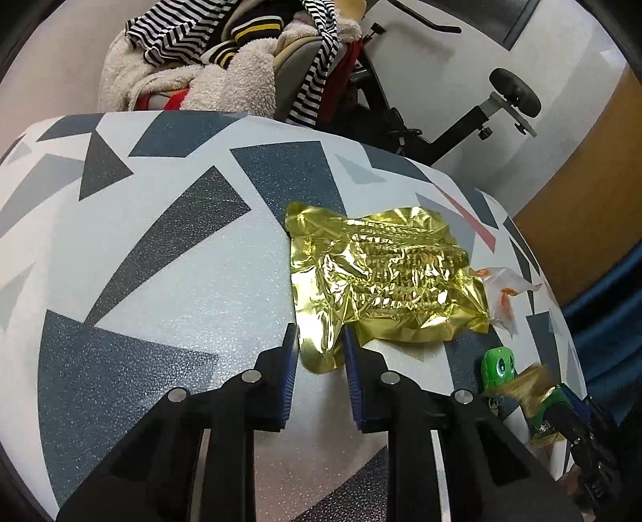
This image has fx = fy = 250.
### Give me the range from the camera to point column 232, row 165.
7.6 in

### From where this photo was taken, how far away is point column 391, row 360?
5.6 in

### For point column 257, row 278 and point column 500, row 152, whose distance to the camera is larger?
Point column 500, row 152

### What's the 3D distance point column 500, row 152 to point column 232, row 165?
43.3 in

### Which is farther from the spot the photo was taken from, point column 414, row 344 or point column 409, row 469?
Point column 414, row 344

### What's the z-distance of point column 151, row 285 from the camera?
4.5 in

